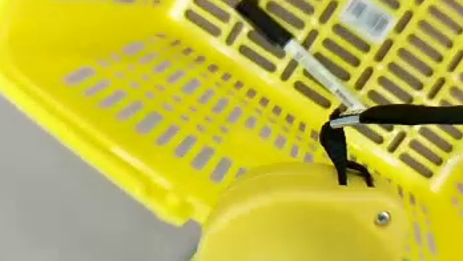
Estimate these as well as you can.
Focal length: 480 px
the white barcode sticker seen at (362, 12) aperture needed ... 0.040 m
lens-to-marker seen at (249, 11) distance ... 0.365 m
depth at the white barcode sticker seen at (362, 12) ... 0.367 m
